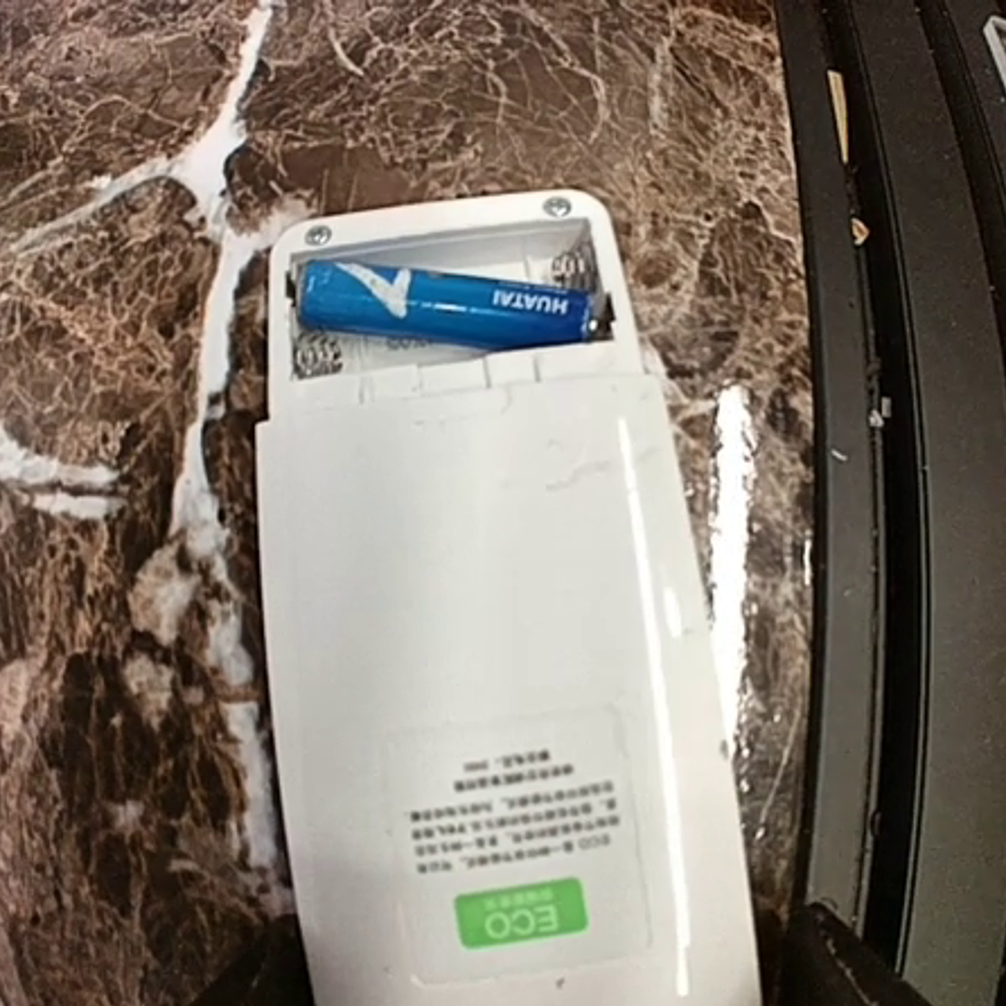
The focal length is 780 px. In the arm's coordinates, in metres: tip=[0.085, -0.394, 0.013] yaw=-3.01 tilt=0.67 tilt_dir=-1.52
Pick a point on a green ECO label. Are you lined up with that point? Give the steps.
Green ECO label: pixel (537, 912)
Where the gripper would land if lowered straight down: (554, 954)
Gap right in the picture: about -0.003 m
Gap up in the picture: about 0.009 m
Picture right, in the arm's axes = (cos(yaw), sin(yaw)) = (cos(-3.01), sin(-3.01)) = (-0.991, -0.131)
Picture up, in the arm's axes = (-sin(yaw), cos(yaw)) = (0.131, -0.991)
Move = gap right * picture right + gap up * picture up = -0.003 * (-0.991, -0.131) + 0.009 * (0.131, -0.991) = (0.004, -0.009) m
Target = tip + move = (0.085, -0.394) + (0.004, -0.009) = (0.089, -0.403) m
Distance to move = sqrt(0.004^2 + (-0.009)^2) = 0.010 m
Lined up (within 0.02 m)? 0.010 < 0.02, so yes
